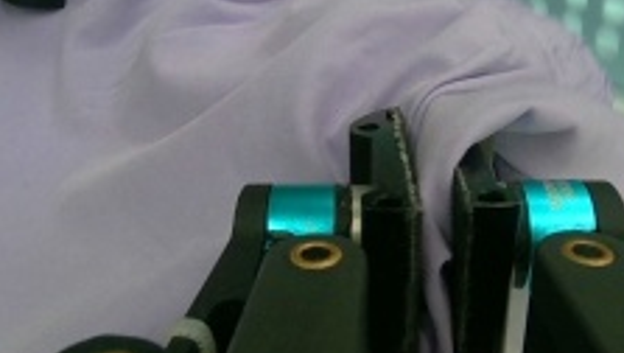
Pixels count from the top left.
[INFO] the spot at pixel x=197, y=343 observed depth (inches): 2.6
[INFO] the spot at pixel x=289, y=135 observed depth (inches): 4.4
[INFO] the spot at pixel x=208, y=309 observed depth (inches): 2.9
